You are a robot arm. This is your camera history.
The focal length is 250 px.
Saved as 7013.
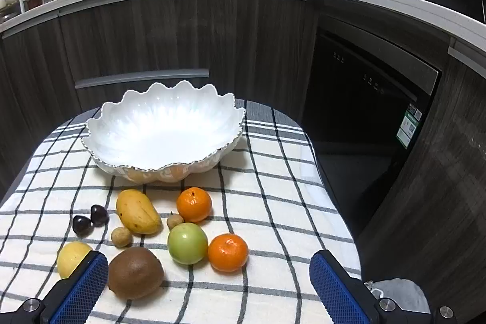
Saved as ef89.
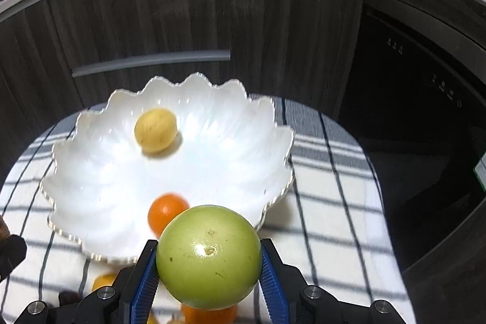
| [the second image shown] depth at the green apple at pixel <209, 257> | 8.8 centimeters |
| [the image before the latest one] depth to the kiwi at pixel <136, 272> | 22.8 centimeters |
